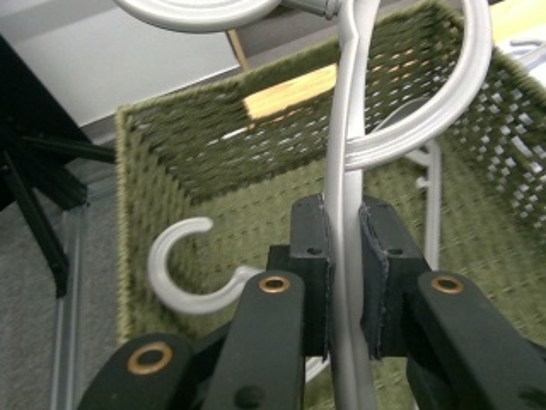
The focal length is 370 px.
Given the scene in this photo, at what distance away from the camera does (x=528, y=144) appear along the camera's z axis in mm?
222

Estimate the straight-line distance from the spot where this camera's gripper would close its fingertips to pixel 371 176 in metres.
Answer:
0.225

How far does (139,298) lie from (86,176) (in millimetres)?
1276

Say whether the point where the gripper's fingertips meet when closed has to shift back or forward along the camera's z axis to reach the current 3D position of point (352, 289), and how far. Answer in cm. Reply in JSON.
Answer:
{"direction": "back", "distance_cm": 2.1}

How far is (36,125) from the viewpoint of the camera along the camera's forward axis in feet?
3.552

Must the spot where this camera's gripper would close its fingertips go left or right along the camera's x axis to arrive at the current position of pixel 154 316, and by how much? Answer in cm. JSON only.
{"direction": "left", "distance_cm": 8.3}

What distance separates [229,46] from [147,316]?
1.317 metres

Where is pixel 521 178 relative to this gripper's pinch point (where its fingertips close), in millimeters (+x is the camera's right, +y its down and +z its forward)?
(153, -25, 131)

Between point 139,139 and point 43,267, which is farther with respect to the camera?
point 43,267

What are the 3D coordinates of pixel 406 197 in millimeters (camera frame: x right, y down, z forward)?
(113, -6, 303)

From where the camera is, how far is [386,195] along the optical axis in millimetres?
309

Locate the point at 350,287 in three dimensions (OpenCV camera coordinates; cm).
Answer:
(1.9, 2.1, 9.1)

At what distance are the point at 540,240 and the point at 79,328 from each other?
1.066 metres

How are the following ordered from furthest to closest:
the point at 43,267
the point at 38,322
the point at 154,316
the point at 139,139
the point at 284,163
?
the point at 43,267 > the point at 38,322 > the point at 284,163 > the point at 139,139 > the point at 154,316

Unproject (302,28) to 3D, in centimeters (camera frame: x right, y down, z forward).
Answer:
(13.0, -75.7, 157.0)

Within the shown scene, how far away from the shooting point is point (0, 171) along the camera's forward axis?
1.065 m

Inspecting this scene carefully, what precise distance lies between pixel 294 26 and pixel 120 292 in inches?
64.37

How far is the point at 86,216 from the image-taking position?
1.226 meters

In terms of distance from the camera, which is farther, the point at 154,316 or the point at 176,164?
the point at 176,164

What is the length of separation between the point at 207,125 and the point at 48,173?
1045 mm

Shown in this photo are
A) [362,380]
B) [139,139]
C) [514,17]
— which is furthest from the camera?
[514,17]

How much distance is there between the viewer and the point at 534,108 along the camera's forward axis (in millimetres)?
203

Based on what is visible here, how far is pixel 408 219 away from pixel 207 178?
0.583 ft

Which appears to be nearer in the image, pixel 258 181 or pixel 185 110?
pixel 185 110

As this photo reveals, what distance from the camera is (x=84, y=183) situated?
1.302 meters

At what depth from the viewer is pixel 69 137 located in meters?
1.159

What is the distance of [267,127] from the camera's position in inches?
12.47
